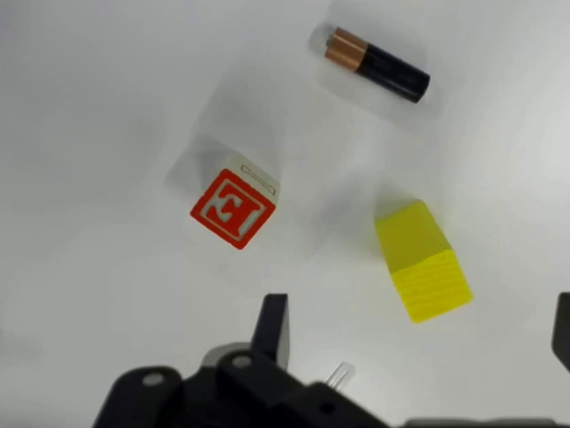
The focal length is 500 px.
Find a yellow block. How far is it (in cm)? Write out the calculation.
Position in the image: (424, 268)
Edge pixels: (391, 275), (451, 247)
Apparent size = sqrt((451 - 391)^2 + (275 - 247)^2) = 66 px
Physical size: about 2.6 cm
Distance = focal length * physical size / apparent size = 500 * 2.6 / 66 = 19.7 cm
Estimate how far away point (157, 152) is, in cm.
23.8
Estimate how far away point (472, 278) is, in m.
0.274
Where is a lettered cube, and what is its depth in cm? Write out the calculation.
Position in the image: (234, 208)
Edge pixels: (213, 231), (259, 168)
Apparent size = sqrt((259 - 213)^2 + (231 - 168)^2) = 78 px
Physical size: about 3.7 cm
Distance = focal length * physical size / apparent size = 500 * 3.7 / 78 = 23.7 cm
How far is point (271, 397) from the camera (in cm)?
9.9
